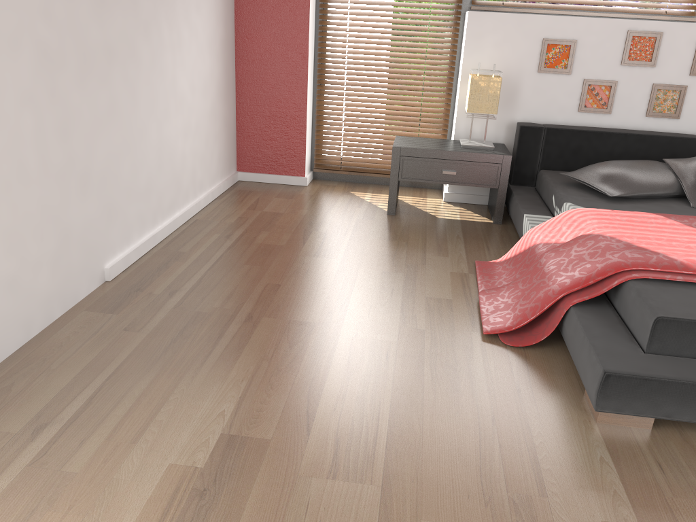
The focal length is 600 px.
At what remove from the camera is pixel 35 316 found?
2117mm

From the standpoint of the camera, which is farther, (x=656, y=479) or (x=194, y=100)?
(x=194, y=100)

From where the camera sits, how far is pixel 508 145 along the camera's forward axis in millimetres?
3931

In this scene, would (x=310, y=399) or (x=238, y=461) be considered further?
(x=310, y=399)

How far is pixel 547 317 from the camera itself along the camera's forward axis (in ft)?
7.46

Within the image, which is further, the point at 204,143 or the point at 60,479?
the point at 204,143

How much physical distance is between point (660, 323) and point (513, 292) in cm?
73

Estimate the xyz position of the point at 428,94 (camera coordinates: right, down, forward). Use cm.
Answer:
(55, -114, 415)

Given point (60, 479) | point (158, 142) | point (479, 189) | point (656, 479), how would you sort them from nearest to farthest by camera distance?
1. point (60, 479)
2. point (656, 479)
3. point (158, 142)
4. point (479, 189)

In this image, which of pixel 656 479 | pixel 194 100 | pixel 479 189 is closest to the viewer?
pixel 656 479

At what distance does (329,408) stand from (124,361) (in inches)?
28.3

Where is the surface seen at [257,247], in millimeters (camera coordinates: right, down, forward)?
(-459, -68, 3072)

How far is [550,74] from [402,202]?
1214mm

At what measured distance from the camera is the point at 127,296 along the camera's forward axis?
247 centimetres

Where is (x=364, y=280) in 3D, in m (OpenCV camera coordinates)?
(0.08, 0.09, 2.75)

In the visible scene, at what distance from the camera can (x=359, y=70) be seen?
4.14 m

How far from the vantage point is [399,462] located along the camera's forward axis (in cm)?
161

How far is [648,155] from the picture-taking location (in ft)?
12.0

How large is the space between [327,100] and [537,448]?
3177 mm

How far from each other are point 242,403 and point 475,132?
271cm

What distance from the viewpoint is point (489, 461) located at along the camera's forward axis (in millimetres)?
1632

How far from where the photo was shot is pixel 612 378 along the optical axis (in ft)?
5.72

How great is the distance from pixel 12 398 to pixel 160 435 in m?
0.50
